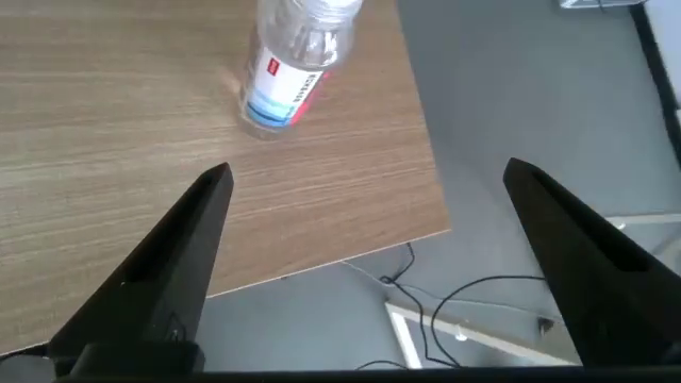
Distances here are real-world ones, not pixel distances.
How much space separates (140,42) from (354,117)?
22.8 centimetres

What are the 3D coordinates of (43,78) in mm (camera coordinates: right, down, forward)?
(-258, -98, 300)

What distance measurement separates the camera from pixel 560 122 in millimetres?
1686

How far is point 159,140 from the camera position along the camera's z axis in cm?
32.5

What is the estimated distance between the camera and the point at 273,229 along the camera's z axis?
35.2 centimetres

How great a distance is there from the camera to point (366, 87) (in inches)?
16.22

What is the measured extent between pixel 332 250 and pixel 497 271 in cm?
120.0

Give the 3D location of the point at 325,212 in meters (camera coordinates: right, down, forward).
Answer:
(-0.015, 0.024, 0.374)

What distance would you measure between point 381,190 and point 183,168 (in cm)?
21.0

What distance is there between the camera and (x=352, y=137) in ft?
1.300

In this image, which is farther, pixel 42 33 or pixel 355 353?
pixel 355 353

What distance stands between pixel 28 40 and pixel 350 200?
328 mm

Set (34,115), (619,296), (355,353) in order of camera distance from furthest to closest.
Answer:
(355,353)
(34,115)
(619,296)

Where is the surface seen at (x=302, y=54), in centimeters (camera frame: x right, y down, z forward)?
(-2.2, -8.3, 21.4)

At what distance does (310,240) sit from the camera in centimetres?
36.4

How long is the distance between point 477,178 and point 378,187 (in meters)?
1.154

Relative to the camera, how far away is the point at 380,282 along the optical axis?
1.185 metres

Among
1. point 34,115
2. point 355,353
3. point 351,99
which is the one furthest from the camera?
point 355,353

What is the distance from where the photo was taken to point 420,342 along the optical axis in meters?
1.154

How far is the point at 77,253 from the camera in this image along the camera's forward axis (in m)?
0.288

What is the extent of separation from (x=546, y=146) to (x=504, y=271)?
665 mm

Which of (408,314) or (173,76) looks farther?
(408,314)
